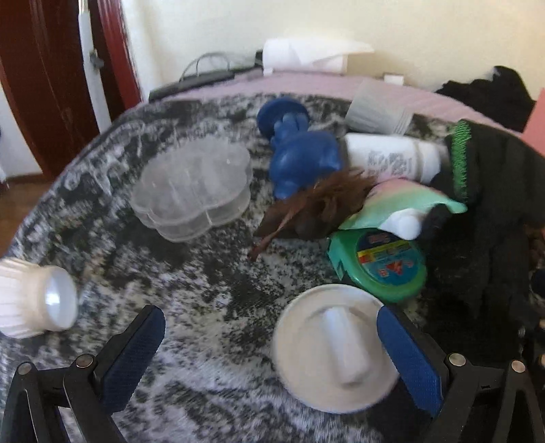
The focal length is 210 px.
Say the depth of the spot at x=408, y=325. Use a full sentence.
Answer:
From where the picture was taken, the spot at x=408, y=325 is about 7.8 cm away.
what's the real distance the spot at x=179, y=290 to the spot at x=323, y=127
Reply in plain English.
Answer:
Straight-line distance, the spot at x=179, y=290 to the spot at x=323, y=127: 20.6 cm.
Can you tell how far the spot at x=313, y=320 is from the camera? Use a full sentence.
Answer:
Seen from the camera, the spot at x=313, y=320 lies at a depth of 10.3 cm.
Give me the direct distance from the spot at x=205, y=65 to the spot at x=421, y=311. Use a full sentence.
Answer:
Going straight from the spot at x=205, y=65 to the spot at x=421, y=311 covers 61.9 cm.
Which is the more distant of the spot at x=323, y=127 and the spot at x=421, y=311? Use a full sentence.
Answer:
Between the spot at x=323, y=127 and the spot at x=421, y=311, the one lying at greater depth is the spot at x=323, y=127.
